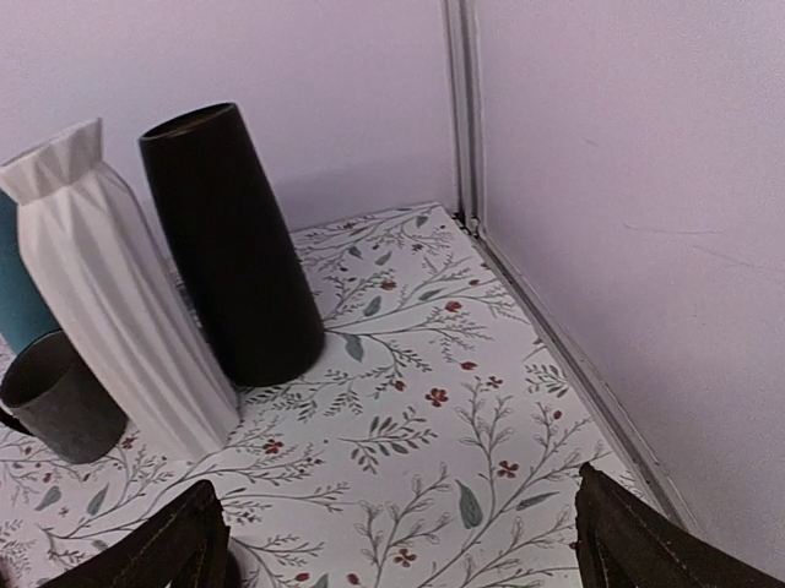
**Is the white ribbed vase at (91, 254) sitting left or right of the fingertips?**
Left

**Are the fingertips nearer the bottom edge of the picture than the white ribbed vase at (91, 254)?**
Yes

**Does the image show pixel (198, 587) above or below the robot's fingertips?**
Below

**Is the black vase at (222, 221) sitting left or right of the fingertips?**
Left

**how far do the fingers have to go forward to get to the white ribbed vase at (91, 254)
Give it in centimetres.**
10.5 centimetres

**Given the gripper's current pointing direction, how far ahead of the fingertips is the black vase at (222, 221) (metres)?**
0.182 metres

